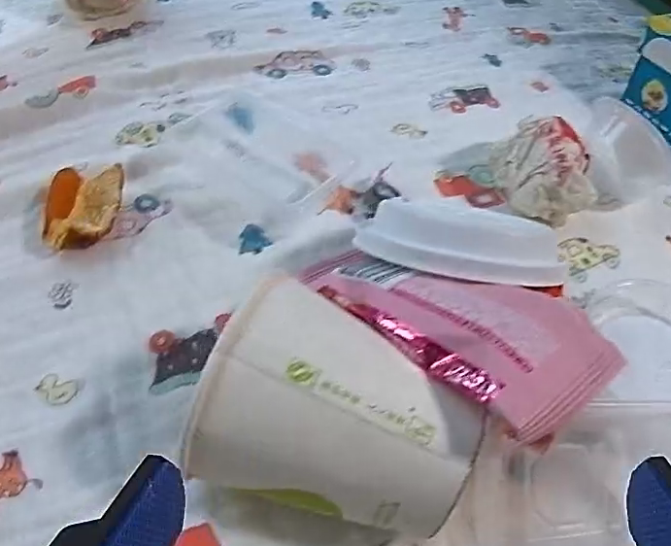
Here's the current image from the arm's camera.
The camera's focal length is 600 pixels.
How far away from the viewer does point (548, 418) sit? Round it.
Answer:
Roughly 16 cm from the viewpoint.
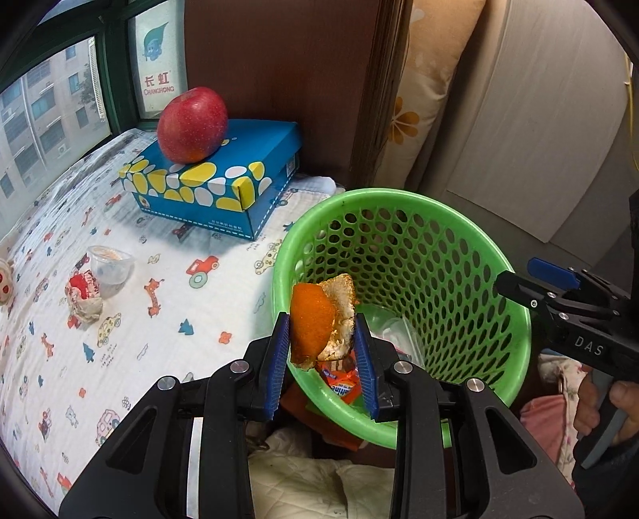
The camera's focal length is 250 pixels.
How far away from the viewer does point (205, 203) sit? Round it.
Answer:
Roughly 23 cm from the viewpoint.
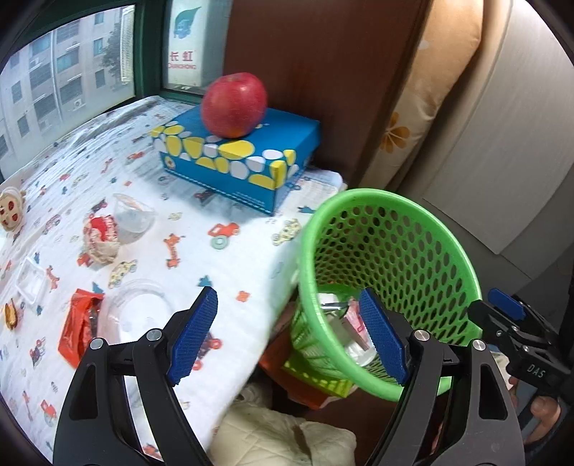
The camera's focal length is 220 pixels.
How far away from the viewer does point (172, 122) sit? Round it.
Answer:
Roughly 28 cm from the viewpoint.
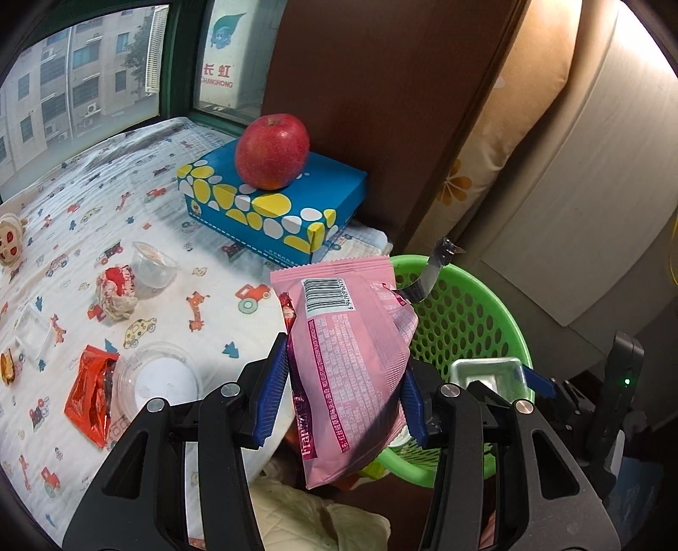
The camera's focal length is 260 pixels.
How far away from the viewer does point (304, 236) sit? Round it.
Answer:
Roughly 26 cm from the viewpoint.
